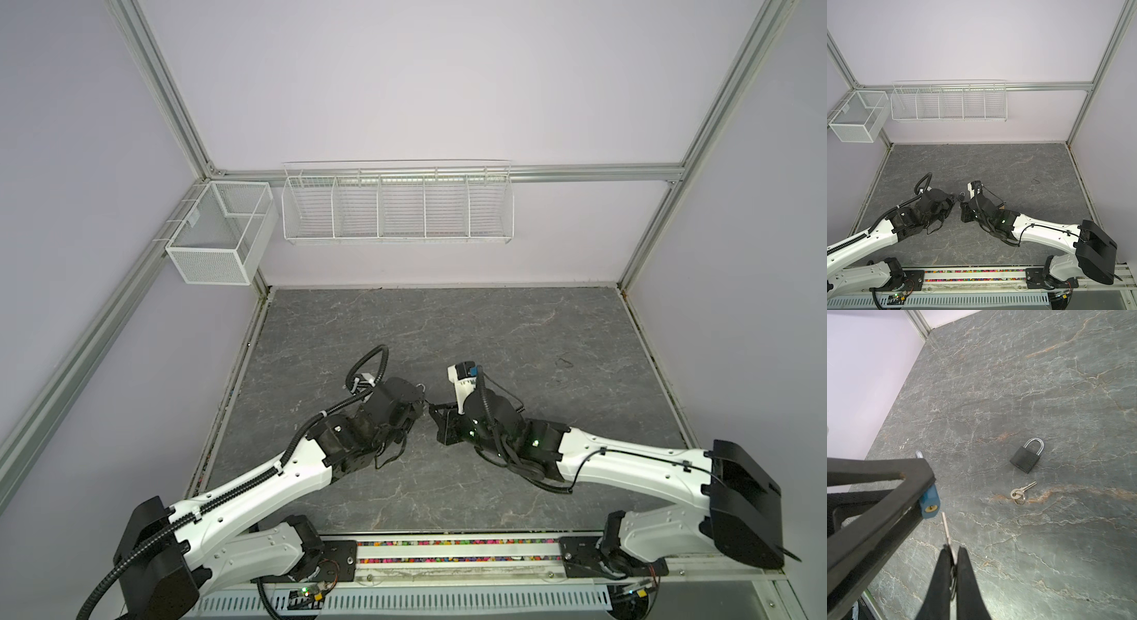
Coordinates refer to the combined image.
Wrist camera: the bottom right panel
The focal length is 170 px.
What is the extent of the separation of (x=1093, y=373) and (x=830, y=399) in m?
0.601

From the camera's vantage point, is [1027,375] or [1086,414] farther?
[1027,375]

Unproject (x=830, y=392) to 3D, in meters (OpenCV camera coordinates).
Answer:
(-0.421, -0.191, 0.413)

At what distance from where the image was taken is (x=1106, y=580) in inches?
8.04

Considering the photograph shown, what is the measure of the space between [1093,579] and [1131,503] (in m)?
0.086

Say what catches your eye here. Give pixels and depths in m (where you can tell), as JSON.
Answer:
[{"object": "black padlock", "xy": [1024, 458], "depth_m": 0.272}, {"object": "key", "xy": [946, 527]}]

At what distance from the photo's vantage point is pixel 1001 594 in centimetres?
23.2

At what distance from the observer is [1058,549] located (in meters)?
0.228

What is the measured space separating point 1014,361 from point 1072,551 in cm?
32.7

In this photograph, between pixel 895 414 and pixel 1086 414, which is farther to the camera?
pixel 895 414

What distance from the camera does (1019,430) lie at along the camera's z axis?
30.5 cm

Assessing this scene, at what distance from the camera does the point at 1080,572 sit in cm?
21.3

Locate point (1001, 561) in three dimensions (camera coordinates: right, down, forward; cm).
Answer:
(2.3, 12.1, 24.5)

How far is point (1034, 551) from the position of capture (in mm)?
236

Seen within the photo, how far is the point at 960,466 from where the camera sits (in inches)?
12.90

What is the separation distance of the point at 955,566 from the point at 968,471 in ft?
0.777

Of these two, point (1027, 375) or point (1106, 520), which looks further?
point (1027, 375)

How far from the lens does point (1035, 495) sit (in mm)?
259
